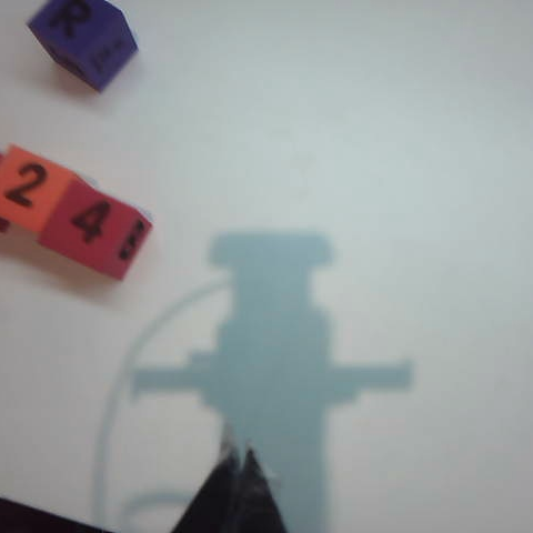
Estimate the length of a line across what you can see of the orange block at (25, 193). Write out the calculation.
Actual span ≈ 4.9 cm
Opposite edges: (12, 221), (43, 158)
Span in the image = sqrt((43 - 12)^2 + (221 - 158)^2) = 70 px
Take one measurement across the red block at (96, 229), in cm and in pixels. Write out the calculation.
Actual span ≈ 4.9 cm
Opposite edges: (80, 261), (112, 198)
Span in the image = sqrt((112 - 80)^2 + (261 - 198)^2) = 71 px
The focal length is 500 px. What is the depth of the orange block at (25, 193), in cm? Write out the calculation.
Distance from the camera = focal length * actual span / span in the image = 500 * 4.9 / 70 = 35.0 cm
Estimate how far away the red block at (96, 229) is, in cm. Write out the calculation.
Distance from the camera = focal length * actual span / span in the image = 500 * 4.9 / 71 = 34.5 cm
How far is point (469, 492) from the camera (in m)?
0.379
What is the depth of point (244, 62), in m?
0.429
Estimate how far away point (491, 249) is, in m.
0.410
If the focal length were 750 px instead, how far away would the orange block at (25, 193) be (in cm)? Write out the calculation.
Distance from the camera = focal length * actual span / span in the image = 750 * 4.9 / 70 = 52.5 cm
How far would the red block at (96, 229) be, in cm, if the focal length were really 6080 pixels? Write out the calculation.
Distance from the camera = focal length * actual span / span in the image = 6080 * 4.9 / 71 = 419.6 cm
